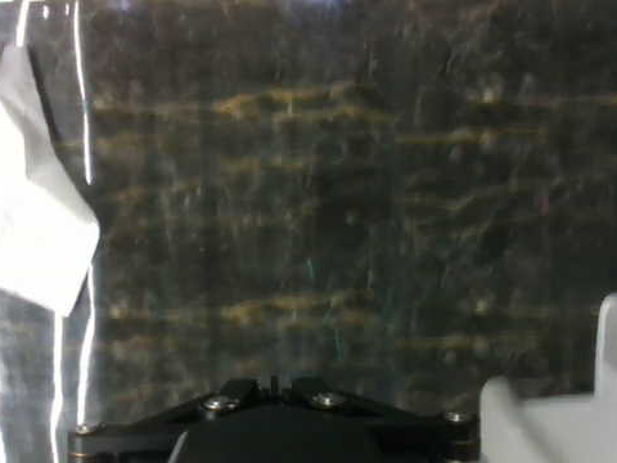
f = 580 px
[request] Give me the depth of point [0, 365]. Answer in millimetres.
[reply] 411
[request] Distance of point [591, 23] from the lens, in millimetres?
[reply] 381
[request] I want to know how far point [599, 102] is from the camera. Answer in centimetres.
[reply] 39.0
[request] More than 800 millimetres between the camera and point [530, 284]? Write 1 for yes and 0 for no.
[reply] 0
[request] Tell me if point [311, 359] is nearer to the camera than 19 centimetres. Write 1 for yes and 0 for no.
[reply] 0
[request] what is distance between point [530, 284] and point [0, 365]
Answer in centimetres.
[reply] 37.9
